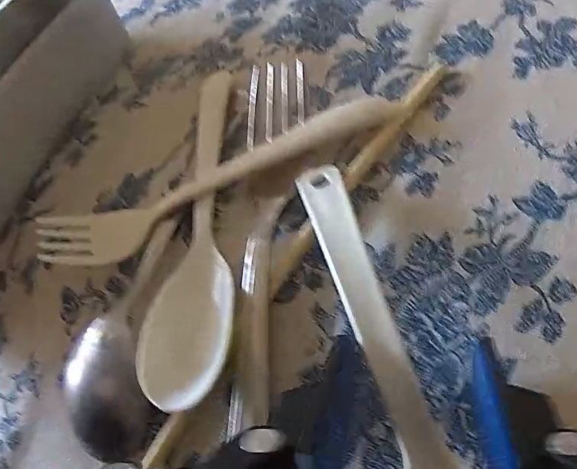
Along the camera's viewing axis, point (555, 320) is 12.4 cm out.
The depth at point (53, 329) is 18.4 cm.
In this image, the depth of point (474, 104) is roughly 17.3 cm.
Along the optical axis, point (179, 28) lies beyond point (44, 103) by 3.9 cm.
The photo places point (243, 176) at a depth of 18.4 cm.
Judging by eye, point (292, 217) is 17.2 cm from the camera.
